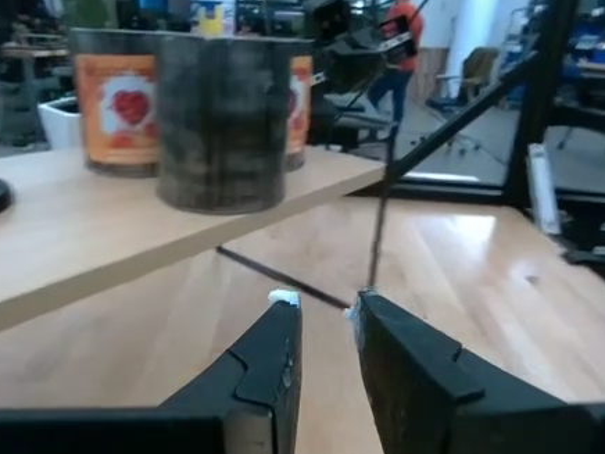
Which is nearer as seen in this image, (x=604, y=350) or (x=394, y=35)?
(x=604, y=350)

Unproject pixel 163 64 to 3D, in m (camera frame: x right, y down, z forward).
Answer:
(-0.070, -0.081, 0.221)

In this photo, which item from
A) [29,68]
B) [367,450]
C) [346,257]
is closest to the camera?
[367,450]

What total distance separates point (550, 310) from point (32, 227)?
454 millimetres

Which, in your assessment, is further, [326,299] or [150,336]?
[326,299]

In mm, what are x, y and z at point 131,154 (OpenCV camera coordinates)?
(-110, -46, 282)

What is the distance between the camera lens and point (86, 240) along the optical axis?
199mm

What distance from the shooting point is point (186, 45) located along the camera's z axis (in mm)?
210

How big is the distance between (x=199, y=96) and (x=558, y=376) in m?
0.344

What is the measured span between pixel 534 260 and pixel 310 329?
328mm

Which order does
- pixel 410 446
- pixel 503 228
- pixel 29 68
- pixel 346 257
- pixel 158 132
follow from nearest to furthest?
pixel 410 446 → pixel 158 132 → pixel 346 257 → pixel 503 228 → pixel 29 68

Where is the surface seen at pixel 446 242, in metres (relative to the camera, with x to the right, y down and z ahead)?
(0.186, 0.020, 0.594)

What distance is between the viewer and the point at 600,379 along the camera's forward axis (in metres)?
0.362

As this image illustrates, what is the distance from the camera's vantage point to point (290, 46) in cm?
23.1

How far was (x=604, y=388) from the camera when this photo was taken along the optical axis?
1.154 ft

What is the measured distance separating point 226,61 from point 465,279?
1.270 ft

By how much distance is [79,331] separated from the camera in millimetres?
368

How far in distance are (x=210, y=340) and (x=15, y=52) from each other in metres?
4.263

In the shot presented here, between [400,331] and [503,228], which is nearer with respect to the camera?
[400,331]

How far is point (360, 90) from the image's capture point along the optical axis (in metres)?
0.544

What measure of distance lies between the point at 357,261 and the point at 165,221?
0.329 meters

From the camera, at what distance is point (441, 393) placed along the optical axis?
6.1 cm

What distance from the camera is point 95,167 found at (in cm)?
29.0
